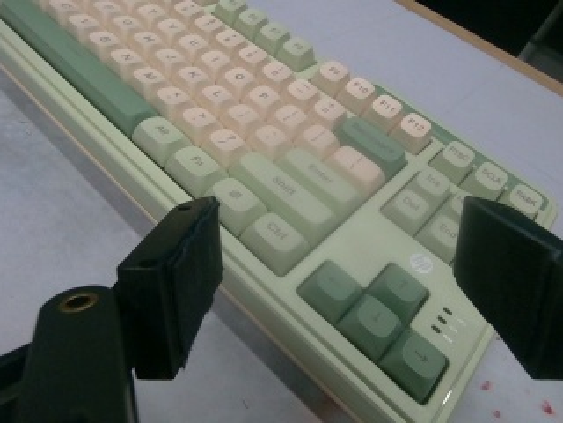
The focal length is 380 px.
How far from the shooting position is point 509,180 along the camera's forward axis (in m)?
0.192

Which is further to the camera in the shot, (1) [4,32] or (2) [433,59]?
(2) [433,59]

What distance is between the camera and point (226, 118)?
0.186 metres

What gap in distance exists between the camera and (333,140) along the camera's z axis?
0.185m

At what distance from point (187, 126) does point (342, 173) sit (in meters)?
0.074

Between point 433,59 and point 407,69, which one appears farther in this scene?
point 433,59

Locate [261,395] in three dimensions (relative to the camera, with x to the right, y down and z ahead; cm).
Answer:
(-0.7, 6.5, 13.6)

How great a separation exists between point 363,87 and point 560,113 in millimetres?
241

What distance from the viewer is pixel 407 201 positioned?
0.168 meters

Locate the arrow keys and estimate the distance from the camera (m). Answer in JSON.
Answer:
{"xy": [377, 318], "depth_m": 0.131}

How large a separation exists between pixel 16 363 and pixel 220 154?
0.382ft

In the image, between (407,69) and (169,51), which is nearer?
(169,51)

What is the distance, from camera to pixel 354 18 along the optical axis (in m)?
0.366

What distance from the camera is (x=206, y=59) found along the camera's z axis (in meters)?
0.210

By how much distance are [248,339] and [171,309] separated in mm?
83

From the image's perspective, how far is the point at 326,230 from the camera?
15.6cm

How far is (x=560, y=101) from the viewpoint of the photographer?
1.129 ft

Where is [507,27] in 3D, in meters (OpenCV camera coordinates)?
(0.872, -0.710, 1.405)
